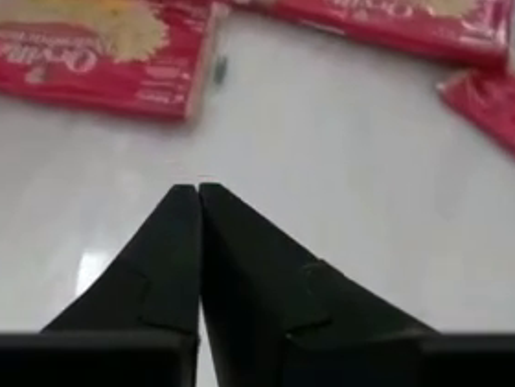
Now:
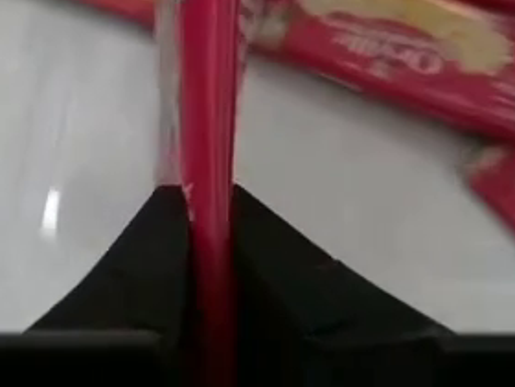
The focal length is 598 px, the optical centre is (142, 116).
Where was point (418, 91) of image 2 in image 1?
[392, 29]
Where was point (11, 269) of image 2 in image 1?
[54, 155]
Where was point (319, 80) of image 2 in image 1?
[310, 30]
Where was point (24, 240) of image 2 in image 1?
[64, 136]
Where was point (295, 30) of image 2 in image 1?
out of view
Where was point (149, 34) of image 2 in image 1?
out of view
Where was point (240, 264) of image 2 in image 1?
on the gripper
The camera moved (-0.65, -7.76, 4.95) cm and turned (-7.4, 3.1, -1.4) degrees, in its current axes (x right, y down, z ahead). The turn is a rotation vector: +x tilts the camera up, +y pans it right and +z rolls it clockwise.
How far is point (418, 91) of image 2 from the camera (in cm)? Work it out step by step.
Same point in image 1: (392, 29)
Lens distortion: small
With the camera's turn undone = (392, 29) rotated by (7.4, -3.1, 1.4) degrees = (364, -43)
Parallax in y = -43 − 91 = -134 px
Pixels from centre = -43 − 116 = -159 px
Depth = (focal length × move down − pixels from centre × move ahead) ÷ parallax = (598 × (-7.76) − (-159) × 4.95) ÷ (-134) = (-4640.48 − (-787.05)) ÷ (-134) = -3853.43 ÷ (-134) = 28.8 cm
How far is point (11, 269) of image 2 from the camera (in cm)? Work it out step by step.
Same point in image 1: (54, 155)
Lens distortion: small
With the camera's turn undone = (54, 155) rotated by (7.4, -3.1, 1.4) degrees = (21, 75)
Parallax in y = 75 − 269 = -194 px
Pixels from centre = 75 − 116 = -41 px
Depth = (focal length × move down − pixels from centre × move ahead) ÷ parallax = (598 × (-7.76) − (-41) × 4.95) ÷ (-194) = (-4640.48 − (-202.95)) ÷ (-194) = -4437.53 ÷ (-194) = 22.9 cm
